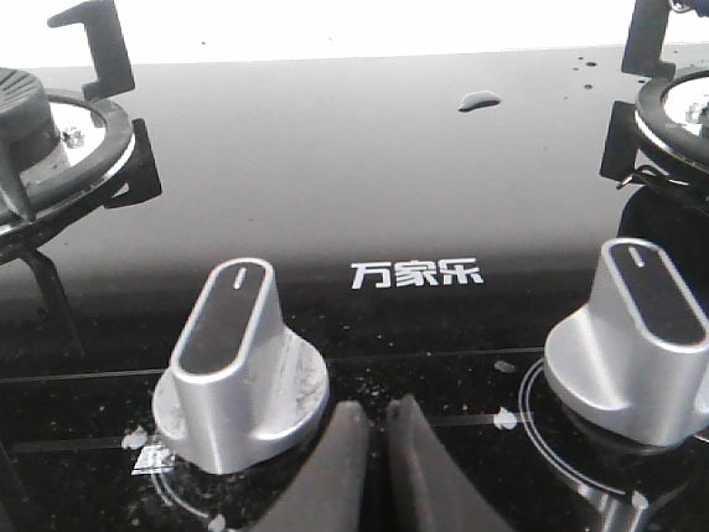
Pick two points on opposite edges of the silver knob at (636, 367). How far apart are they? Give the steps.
Real size: about 3.7 cm
Edge pixels: (601, 425), (686, 286)
Size in the image = sqrt((686 - 601)^2 + (425 - 286)^2) = 163 px
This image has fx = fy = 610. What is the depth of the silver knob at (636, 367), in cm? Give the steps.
Distance from the camera = focal length * real size / size in the image = 610 * 3.7 / 163 = 13.8 cm
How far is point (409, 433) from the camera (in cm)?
9.0
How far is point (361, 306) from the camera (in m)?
0.209
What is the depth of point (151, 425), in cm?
16.9
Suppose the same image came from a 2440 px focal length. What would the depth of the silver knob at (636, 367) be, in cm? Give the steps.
Distance from the camera = focal length * real size / size in the image = 2440 * 3.7 / 163 = 55.4 cm
